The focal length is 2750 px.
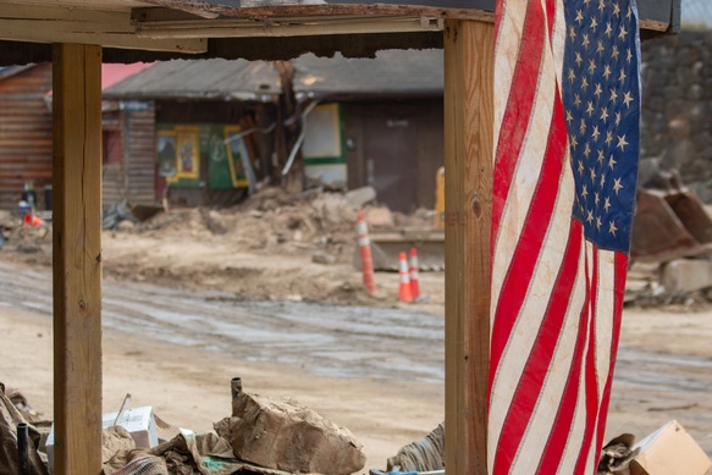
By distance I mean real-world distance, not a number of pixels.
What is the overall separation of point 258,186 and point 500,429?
66.4 meters

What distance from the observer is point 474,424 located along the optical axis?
1029 centimetres

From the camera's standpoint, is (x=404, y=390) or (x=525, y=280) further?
(x=404, y=390)

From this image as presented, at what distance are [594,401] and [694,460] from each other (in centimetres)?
429

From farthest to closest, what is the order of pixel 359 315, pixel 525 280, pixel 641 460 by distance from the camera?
pixel 359 315 → pixel 641 460 → pixel 525 280

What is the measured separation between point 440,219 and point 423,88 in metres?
9.59

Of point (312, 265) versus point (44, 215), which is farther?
point (44, 215)

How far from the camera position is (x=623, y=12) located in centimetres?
1028

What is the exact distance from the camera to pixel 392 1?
9.87 metres

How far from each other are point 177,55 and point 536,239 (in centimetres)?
577

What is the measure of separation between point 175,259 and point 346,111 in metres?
19.5

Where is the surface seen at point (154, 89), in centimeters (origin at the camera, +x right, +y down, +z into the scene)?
(-543, -398, 7412)

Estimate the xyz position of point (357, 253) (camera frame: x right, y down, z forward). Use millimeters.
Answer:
(24, 314, 54448)

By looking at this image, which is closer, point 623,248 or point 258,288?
point 623,248

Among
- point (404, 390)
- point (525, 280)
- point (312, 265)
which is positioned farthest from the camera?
point (312, 265)

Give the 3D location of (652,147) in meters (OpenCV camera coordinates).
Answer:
(7.26, -2.21, 67.40)

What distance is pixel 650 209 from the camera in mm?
44921

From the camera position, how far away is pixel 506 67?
969 cm

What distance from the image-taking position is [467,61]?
10234 mm

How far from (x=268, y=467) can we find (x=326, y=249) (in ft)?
143

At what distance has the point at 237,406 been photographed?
1420cm

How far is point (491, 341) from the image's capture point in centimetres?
988

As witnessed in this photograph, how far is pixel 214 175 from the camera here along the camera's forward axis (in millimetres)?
76897
